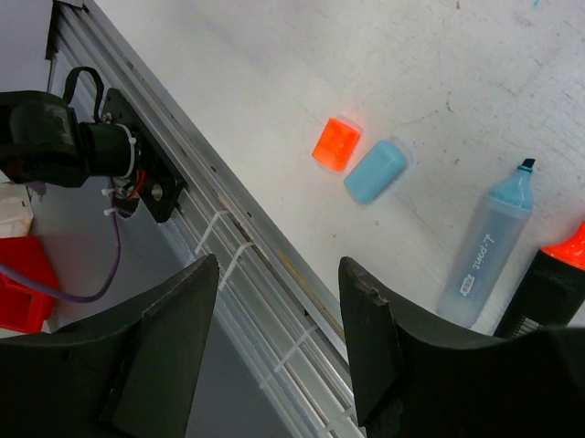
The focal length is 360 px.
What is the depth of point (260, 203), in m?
0.324
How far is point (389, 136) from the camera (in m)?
0.241
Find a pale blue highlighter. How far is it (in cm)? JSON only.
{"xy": [483, 255], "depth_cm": 19.7}
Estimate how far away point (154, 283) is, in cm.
45.8
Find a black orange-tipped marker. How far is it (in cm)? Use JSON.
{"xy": [549, 283], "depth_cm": 17.9}
